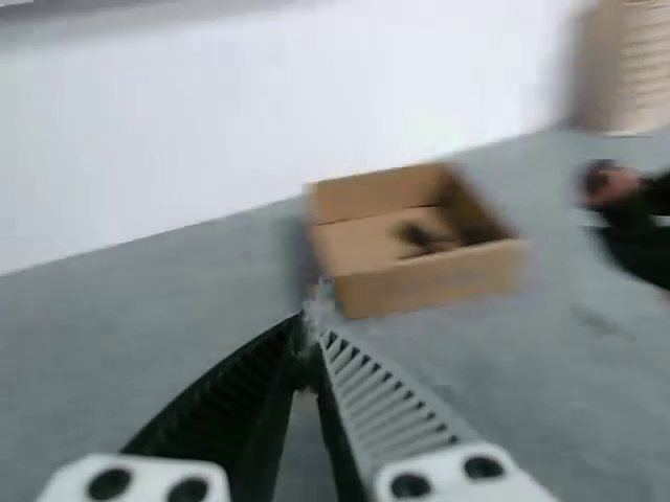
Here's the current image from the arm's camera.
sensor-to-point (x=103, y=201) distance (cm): 50.1
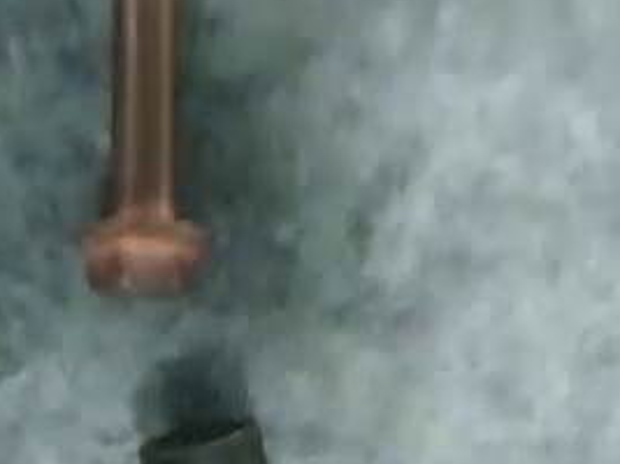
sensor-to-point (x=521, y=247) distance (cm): 16.3
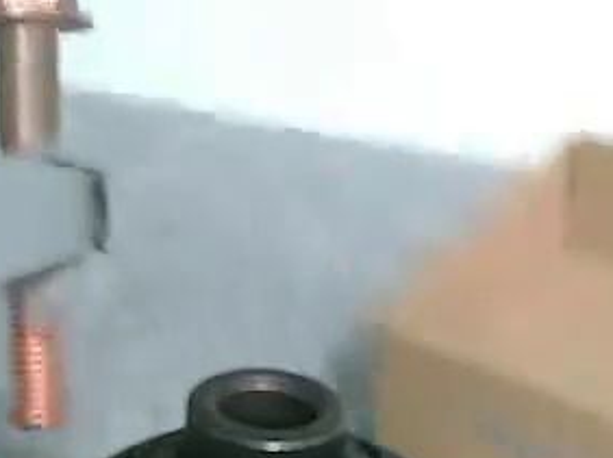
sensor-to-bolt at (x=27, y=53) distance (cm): 14.8
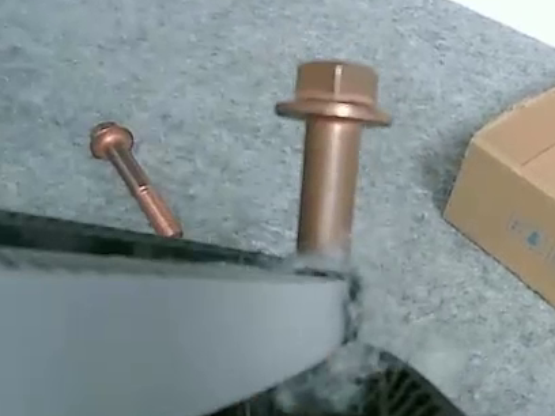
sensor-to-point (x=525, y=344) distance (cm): 24.9
